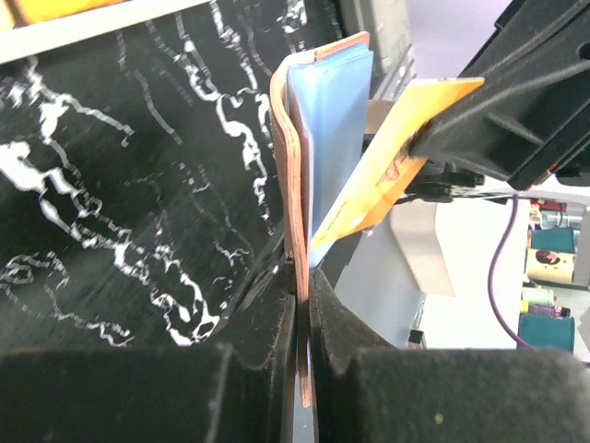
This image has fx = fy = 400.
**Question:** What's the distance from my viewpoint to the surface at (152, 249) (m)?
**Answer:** 0.265 m

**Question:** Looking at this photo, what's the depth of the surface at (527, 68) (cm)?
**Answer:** 15.4 cm

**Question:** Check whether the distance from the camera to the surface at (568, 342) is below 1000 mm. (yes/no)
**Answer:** No

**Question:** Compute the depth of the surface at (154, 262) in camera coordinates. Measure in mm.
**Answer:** 267 mm

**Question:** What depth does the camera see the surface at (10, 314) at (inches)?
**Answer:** 7.7 in

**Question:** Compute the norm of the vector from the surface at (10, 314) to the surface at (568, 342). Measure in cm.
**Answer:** 278.2 cm

